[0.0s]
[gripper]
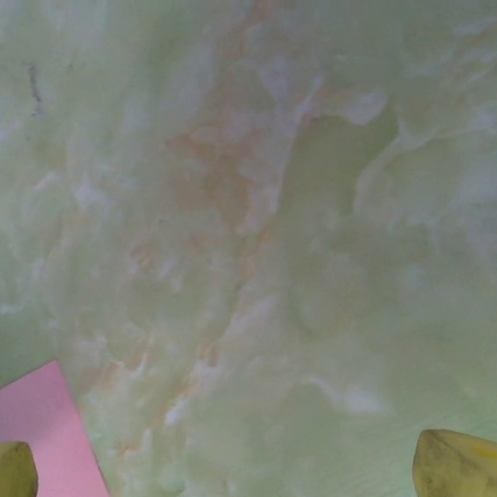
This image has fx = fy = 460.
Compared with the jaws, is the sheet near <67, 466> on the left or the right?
left

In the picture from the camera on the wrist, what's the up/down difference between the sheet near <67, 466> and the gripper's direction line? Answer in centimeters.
10.3 cm down

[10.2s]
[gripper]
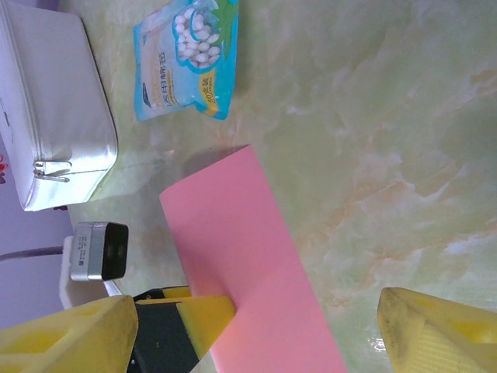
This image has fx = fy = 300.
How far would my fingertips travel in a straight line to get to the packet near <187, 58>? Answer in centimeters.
roughly 18.0 cm

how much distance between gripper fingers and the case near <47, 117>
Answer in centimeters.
roughly 35.6 cm

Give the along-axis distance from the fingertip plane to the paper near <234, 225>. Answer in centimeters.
roughly 11.6 cm

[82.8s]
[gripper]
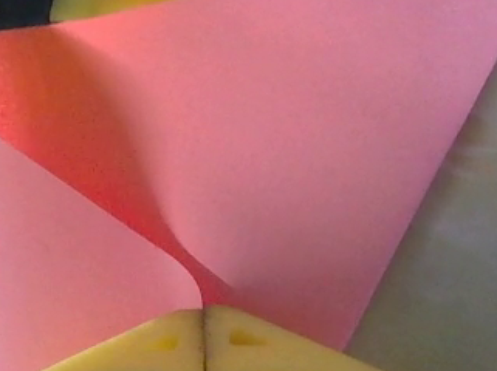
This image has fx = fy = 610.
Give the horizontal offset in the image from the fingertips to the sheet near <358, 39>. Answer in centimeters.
2.4 cm right

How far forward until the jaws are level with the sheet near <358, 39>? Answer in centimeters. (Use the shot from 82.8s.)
roughly 2.0 cm

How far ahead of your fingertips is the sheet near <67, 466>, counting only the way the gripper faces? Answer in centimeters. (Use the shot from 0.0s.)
roughly 9.3 cm

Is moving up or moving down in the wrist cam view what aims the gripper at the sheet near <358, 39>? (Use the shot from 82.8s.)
up

